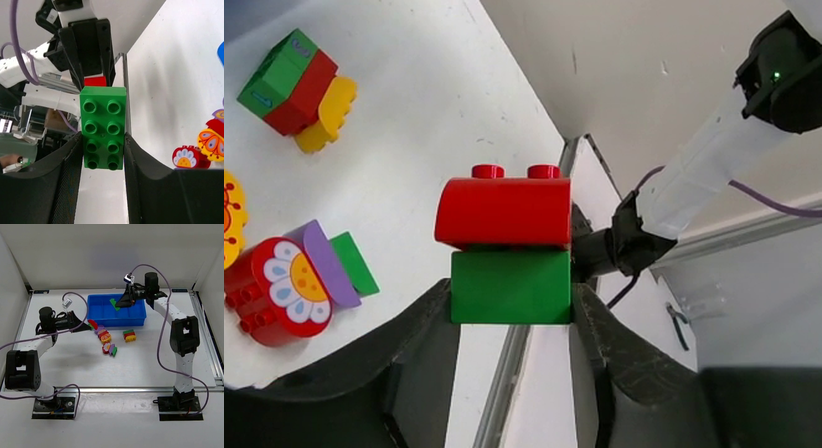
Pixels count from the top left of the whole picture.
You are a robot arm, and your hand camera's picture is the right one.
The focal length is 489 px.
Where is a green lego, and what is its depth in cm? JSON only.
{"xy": [510, 257], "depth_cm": 12.9}
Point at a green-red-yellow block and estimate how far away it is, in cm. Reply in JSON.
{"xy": [295, 89], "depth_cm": 33.1}
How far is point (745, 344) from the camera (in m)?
1.253
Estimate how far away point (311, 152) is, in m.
0.365
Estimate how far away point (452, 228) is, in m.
0.114
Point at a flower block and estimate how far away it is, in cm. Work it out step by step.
Location: (285, 284)
Edge pixels: (249, 250), (302, 337)
Apparent size = sqrt((302 - 249)**2 + (337 - 250)**2) = 102 px
Real size ~ 5.8 cm
Depth = focal length * real size / apparent size = 489 * 5.8 / 102 = 27.8 cm
